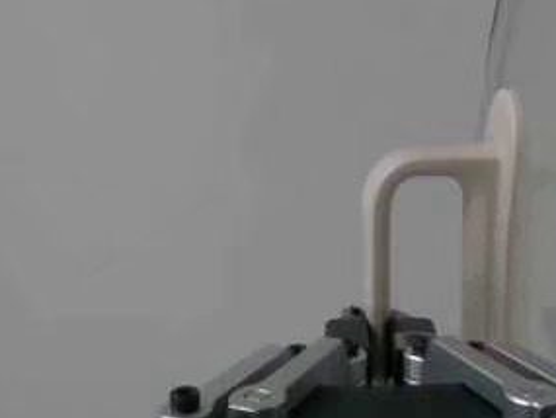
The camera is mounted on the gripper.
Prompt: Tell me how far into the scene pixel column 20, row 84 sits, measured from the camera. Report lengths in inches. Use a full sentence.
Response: Pixel column 20, row 84 lies at roughly 21.2 in from the camera.

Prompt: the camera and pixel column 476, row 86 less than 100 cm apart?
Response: Yep.

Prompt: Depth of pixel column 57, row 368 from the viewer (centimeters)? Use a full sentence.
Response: The depth of pixel column 57, row 368 is 58.7 cm.

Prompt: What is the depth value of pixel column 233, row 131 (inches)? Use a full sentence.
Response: Looking through the camera, pixel column 233, row 131 is about 20.6 in away.

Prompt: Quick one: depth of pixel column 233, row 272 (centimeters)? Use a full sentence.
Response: Measured from the camera, pixel column 233, row 272 is 55.3 cm away.

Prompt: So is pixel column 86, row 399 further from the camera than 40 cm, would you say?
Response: Yep.

